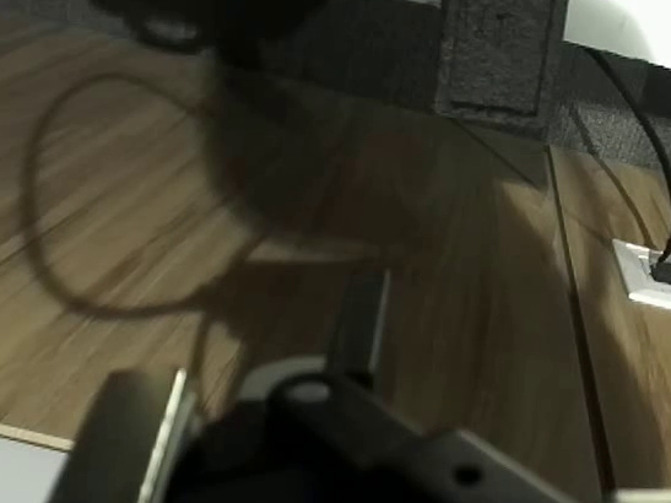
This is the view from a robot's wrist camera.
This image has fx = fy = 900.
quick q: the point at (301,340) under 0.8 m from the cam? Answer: yes
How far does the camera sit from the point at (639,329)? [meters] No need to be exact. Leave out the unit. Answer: 0.76
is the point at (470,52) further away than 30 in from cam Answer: no
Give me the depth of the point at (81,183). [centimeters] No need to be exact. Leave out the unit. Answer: 85
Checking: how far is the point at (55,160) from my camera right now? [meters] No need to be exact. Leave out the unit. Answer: 0.88
